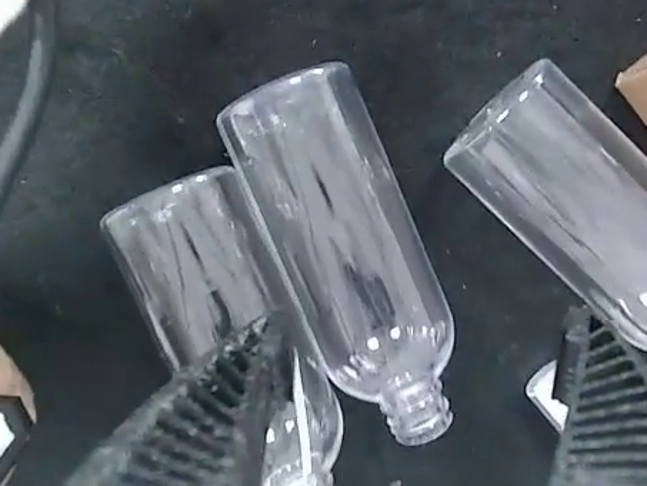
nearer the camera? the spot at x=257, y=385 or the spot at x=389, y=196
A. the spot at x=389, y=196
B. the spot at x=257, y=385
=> B.
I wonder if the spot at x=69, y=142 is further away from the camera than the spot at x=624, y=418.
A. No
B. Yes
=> B.
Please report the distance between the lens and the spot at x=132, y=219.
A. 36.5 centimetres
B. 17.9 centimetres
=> B.
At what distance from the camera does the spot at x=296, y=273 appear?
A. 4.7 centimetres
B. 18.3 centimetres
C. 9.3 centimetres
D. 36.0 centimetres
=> B.
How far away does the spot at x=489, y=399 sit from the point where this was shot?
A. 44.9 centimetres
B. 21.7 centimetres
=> B.
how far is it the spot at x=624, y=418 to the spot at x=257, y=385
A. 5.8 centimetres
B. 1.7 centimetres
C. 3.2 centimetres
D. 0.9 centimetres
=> A.
